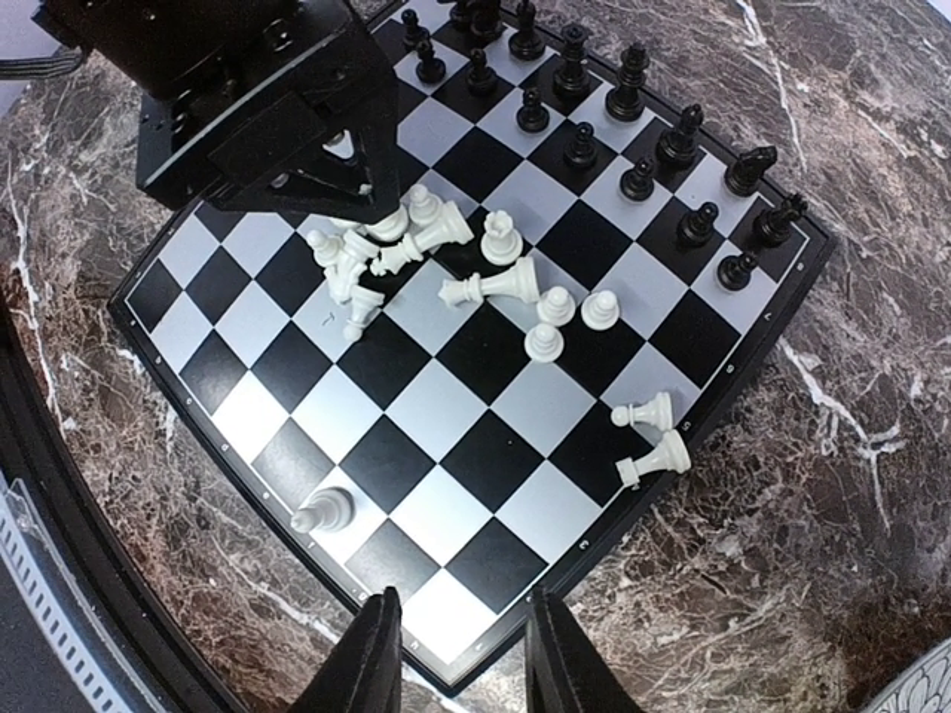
the white chessman at pixel x=516, y=282 horizontal side vs hand - right
alignment offset from the tool axis to the white chessmen at pixel x=500, y=244 - right: 1.5 centimeters, up: 4.0 centimeters
fingers to the black chessmen at pixel x=626, y=103 forward along the gripper's pointing direction - 18.0 centimeters
the white chessman at pixel x=516, y=282 ahead of fingertips along the tool axis - 13.1 centimeters
left or right from the fingertips to the black chessmen at pixel x=626, y=103 - right
tool tip to the white chessmen at pixel x=500, y=244 along axis - 14.5 centimeters
